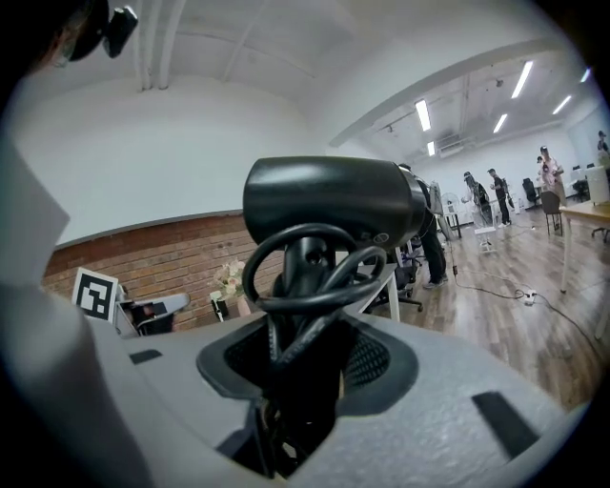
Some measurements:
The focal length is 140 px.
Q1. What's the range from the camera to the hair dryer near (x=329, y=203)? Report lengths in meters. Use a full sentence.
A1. From the lens, the hair dryer near (x=329, y=203) is about 0.093 meters away.

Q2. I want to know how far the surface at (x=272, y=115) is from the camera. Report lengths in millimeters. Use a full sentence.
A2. The surface at (x=272, y=115) appears at a camera distance of 1340 millimeters.

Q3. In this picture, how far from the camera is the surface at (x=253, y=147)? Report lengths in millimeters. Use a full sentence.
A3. The surface at (x=253, y=147) appears at a camera distance of 1133 millimeters.

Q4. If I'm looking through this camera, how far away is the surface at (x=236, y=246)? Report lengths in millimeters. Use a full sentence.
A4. The z-distance from the camera to the surface at (x=236, y=246) is 1061 millimeters.

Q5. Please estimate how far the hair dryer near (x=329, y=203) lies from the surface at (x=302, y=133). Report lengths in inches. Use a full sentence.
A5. Measured in 3D, the distance from the hair dryer near (x=329, y=203) to the surface at (x=302, y=133) is 78.6 inches.

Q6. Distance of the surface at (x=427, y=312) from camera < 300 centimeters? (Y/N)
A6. Y

